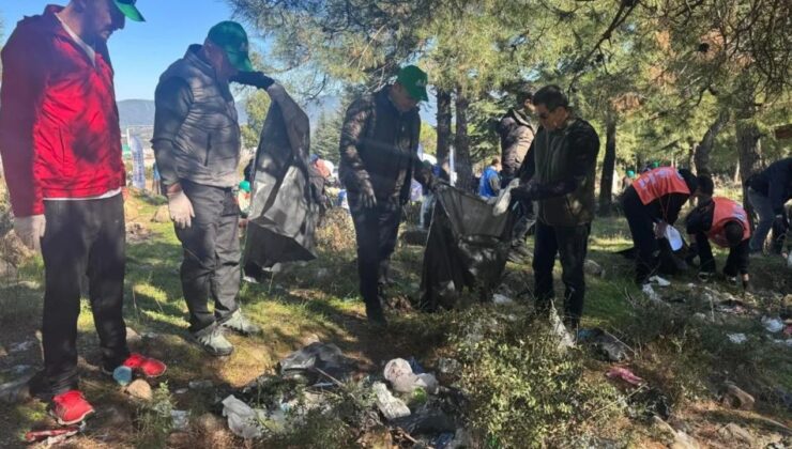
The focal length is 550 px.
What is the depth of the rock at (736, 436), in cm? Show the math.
Endpoints: (719, 428), (755, 441)
Physical size ≈ 17.6 cm
Size in the image = √((755 - 719)² + (441 - 428)²) = 38 px
Distance from the camera = focal length × physical size / size in the image = 550 × 17.6 / 38 = 254.7 cm
